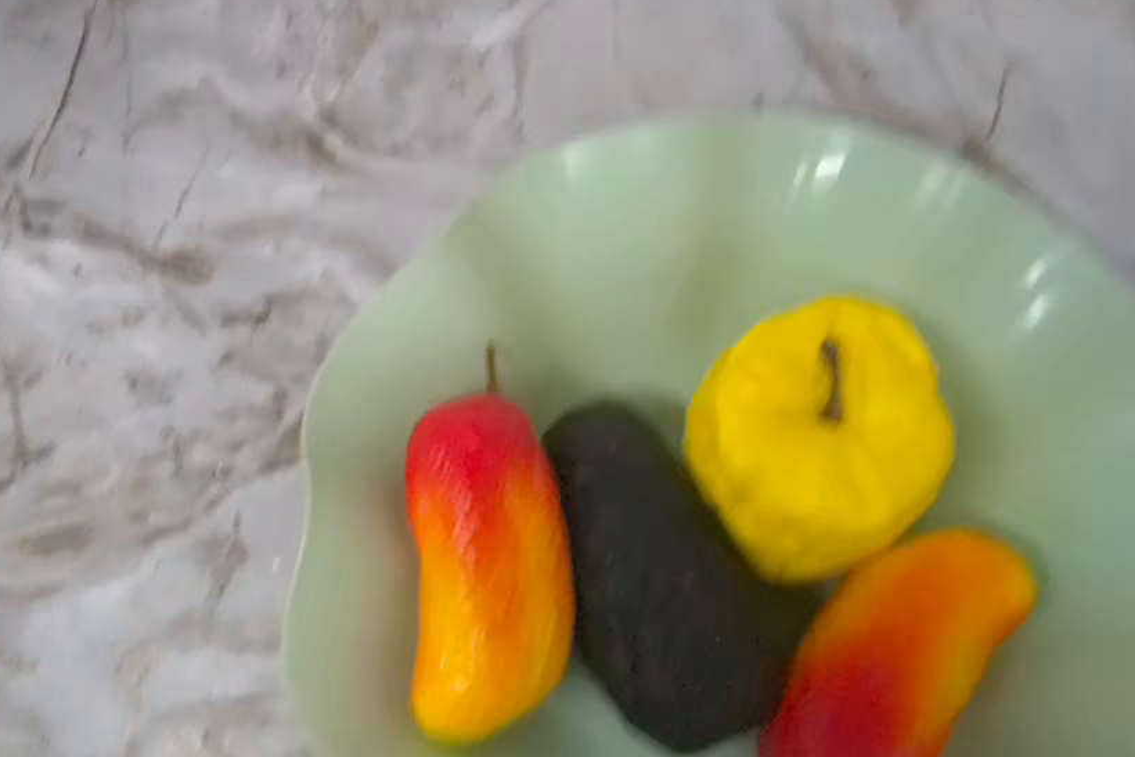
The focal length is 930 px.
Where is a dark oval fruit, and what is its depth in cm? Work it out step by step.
Position in the image: (688, 633)
Edges: (577, 652), (717, 518)
Apparent size = √((717 − 577)² + (652 − 518)²) = 194 px
True size ≈ 4.8 cm
Depth = focal length × true size / apparent size = 930 × 4.8 / 194 = 23.0 cm
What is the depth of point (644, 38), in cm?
33.9
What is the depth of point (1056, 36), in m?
0.33
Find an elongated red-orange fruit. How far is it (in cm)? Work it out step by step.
Position in the image: (494, 569)
Edges: (418, 552), (568, 547)
Apparent size = √((568 − 418)² + (552 − 547)²) = 150 px
True size ≈ 3.7 cm
Depth = focal length × true size / apparent size = 930 × 3.7 / 150 = 22.9 cm
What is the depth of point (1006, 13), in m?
0.33
